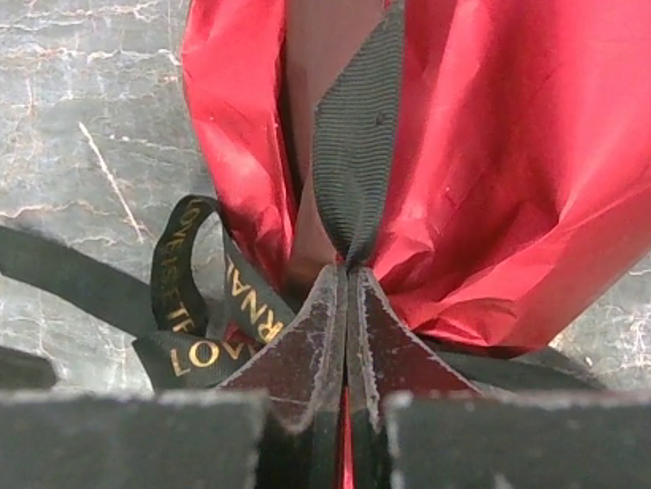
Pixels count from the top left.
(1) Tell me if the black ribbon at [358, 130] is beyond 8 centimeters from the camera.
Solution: Yes
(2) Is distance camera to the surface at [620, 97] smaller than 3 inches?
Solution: No
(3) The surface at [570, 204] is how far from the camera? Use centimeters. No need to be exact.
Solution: Approx. 20 centimeters
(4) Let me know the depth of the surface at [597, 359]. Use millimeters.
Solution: Approx. 264 millimeters
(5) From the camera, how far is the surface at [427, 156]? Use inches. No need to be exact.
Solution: Approx. 8 inches
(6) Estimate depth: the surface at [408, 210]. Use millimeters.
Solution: Approx. 217 millimeters
